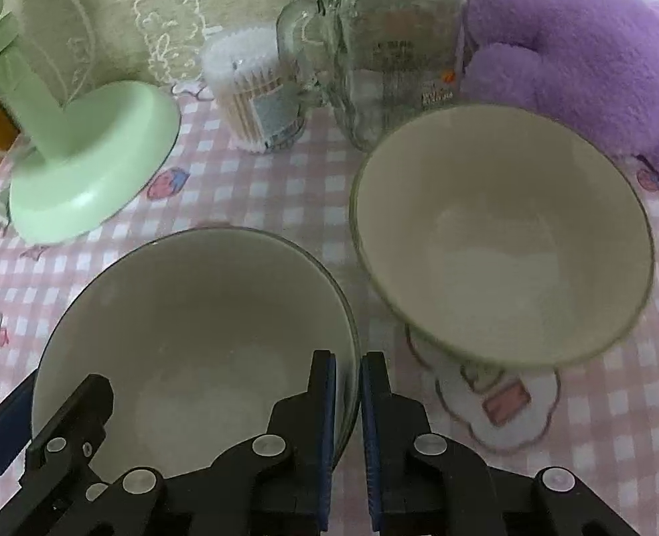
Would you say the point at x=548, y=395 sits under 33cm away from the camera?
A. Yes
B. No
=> A
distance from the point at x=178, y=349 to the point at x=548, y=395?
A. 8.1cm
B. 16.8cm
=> B
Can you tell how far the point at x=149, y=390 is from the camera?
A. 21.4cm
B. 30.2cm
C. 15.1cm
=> C
